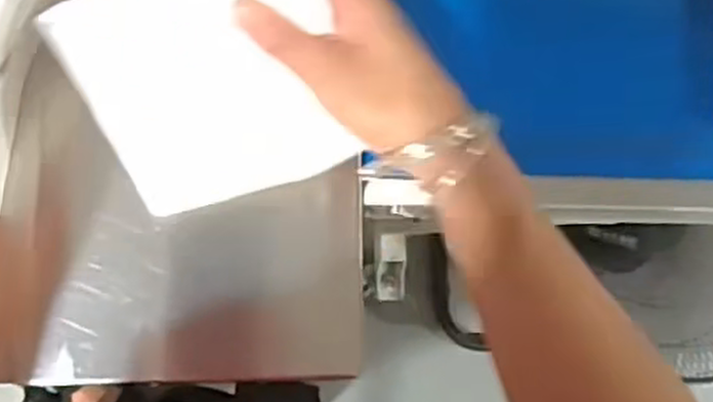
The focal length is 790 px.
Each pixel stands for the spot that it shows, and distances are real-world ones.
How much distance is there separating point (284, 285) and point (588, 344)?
26.62 inches

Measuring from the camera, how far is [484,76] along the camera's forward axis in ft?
2.161

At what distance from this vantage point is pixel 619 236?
1.056 meters

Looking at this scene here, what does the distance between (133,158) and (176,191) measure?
0.092 ft

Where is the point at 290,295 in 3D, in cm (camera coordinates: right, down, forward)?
(-8.6, 11.9, 101.1)

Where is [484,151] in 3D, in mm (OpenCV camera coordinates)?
(57, -23, 364)

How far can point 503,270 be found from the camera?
0.371 metres

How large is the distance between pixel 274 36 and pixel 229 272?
2.207ft

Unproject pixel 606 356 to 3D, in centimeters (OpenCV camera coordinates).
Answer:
(10.9, 6.8, 36.3)

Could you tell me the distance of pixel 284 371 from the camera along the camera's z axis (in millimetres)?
994

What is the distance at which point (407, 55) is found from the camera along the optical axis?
362mm

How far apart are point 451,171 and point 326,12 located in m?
0.092

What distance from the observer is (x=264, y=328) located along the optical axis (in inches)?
39.57

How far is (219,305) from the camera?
3.258 feet

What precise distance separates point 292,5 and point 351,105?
53 mm

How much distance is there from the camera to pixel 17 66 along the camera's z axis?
38.9cm

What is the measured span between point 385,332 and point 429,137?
1.005 meters

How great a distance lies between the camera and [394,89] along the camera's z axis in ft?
1.175
